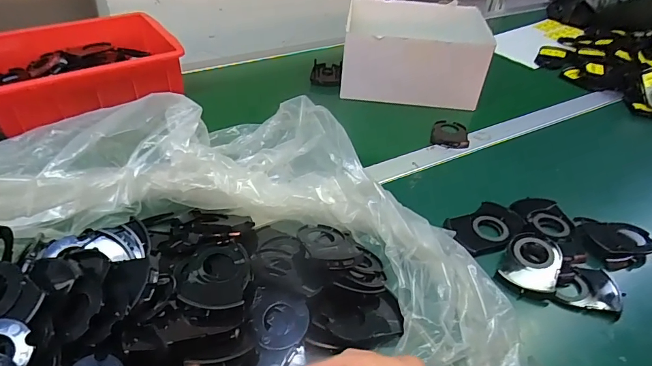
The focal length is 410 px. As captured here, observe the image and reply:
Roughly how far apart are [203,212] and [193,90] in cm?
32.0

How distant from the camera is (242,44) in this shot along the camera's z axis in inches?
46.81

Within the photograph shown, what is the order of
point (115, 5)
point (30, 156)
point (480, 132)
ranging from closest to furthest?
point (30, 156) < point (480, 132) < point (115, 5)

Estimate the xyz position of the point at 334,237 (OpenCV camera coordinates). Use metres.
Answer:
(0.009, 0.061, 0.456)

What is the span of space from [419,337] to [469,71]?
0.476m

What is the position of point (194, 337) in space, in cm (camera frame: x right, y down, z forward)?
(-10.8, 12.7, 32.6)

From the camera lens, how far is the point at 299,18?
1.218 m

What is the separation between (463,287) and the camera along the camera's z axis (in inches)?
16.00

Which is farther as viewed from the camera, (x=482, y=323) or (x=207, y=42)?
(x=207, y=42)

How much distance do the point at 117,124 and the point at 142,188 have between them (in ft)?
0.263

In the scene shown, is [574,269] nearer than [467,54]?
Yes

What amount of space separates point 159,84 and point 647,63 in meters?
0.877

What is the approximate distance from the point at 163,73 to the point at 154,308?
445 mm

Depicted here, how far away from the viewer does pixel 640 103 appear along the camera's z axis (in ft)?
2.416

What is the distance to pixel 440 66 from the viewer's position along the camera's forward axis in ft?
2.238

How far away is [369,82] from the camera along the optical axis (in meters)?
0.712

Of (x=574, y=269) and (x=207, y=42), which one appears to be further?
(x=207, y=42)

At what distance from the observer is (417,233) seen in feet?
1.452

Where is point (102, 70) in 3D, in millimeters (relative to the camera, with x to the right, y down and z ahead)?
(-337, -168, 619)

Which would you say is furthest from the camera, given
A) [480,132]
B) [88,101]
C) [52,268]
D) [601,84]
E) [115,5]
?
[115,5]

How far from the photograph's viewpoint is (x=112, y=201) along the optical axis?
43.8 cm

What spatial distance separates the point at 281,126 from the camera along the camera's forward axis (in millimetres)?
541

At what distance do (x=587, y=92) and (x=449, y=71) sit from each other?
1.091 ft
